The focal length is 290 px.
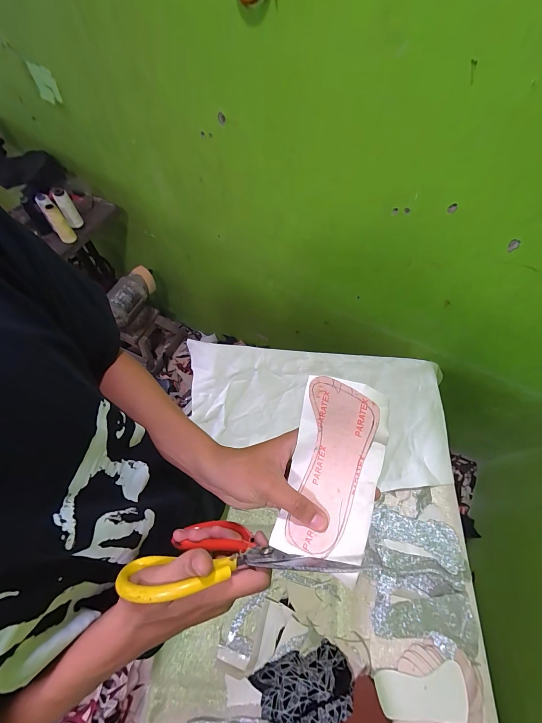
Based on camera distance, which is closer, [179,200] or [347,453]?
[347,453]

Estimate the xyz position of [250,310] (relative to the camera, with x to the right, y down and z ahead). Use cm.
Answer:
(-8.7, -21.6, 128.3)

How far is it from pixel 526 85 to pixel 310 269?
581 millimetres

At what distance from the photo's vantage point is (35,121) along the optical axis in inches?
37.47

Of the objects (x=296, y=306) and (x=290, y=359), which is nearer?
(x=290, y=359)

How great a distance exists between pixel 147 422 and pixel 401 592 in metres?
0.588

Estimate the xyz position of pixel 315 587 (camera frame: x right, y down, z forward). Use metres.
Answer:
(0.089, 0.447, 0.560)

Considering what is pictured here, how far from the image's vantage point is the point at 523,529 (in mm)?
1050

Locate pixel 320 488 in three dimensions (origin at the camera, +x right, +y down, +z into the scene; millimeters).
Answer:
(48, 123, 278)

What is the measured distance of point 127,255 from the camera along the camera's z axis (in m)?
1.322

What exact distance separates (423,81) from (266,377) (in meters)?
0.623

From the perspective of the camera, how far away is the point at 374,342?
108.0cm

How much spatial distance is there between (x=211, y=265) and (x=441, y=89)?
824 mm

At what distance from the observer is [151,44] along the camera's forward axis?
0.640 m

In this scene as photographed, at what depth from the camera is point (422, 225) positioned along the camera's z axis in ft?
2.276

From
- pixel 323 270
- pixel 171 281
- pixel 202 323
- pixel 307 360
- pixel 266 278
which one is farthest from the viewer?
pixel 202 323

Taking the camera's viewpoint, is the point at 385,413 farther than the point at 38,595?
Yes

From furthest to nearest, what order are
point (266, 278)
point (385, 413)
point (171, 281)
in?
point (171, 281) > point (266, 278) > point (385, 413)

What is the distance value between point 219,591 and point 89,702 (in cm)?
136.9

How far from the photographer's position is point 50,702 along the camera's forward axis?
22.4 cm

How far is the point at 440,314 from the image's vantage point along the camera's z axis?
861mm

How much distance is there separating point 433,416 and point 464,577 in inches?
13.33

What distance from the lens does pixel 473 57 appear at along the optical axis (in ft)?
1.520
